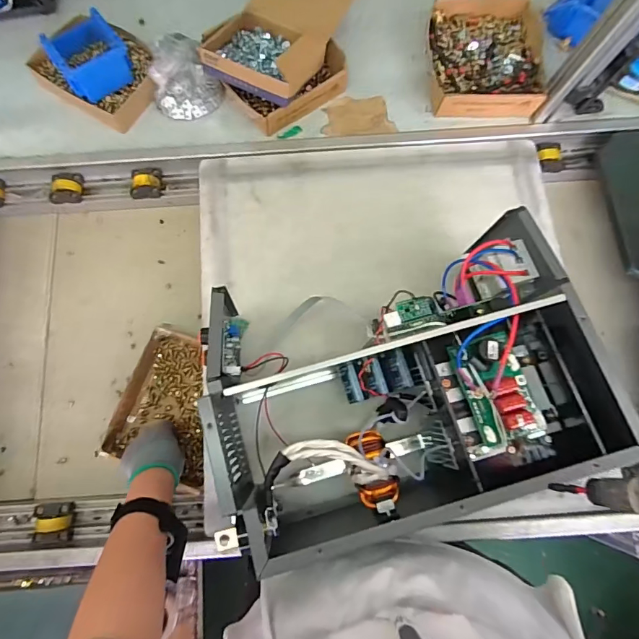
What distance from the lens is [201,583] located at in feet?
3.188

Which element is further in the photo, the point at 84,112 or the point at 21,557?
the point at 84,112

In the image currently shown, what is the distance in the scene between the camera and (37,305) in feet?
2.394

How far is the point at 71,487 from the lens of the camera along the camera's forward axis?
0.675 metres

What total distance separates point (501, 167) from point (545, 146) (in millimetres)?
107

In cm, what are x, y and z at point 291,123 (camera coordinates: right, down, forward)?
(-5.3, -35.3, 73.0)

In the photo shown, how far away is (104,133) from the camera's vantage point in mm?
727

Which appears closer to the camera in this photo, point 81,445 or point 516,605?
point 516,605

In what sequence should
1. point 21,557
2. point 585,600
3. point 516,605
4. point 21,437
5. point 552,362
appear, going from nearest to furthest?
1. point 516,605
2. point 552,362
3. point 21,557
4. point 21,437
5. point 585,600

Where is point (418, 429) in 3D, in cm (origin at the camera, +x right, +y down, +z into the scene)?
(13.2, 14.9, 60.8)

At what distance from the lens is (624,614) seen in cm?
129.4

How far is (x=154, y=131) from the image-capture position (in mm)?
740

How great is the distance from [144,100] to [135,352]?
0.455 m

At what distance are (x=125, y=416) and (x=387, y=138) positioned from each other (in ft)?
2.189

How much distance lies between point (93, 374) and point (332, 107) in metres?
0.646

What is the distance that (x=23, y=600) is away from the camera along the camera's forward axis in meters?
0.566

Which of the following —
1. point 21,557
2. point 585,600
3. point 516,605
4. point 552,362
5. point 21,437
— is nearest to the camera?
point 516,605

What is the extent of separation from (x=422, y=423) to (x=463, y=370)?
5.27 inches

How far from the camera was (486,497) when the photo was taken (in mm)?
446

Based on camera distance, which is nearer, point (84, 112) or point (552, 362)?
point (552, 362)

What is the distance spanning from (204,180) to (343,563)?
59.9 centimetres

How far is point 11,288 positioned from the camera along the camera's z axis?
0.714 meters

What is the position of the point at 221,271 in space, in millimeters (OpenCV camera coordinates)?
(-166, -83, 687)
